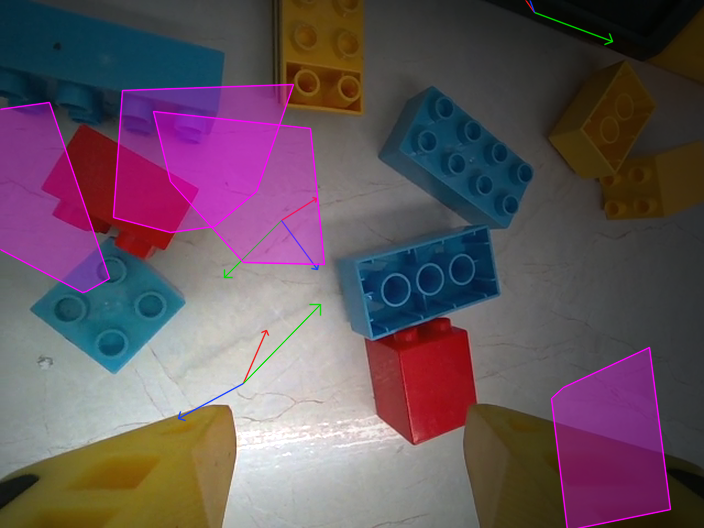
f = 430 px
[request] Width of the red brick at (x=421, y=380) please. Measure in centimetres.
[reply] 4.2 cm
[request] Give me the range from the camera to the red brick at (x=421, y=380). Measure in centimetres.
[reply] 16.4 cm
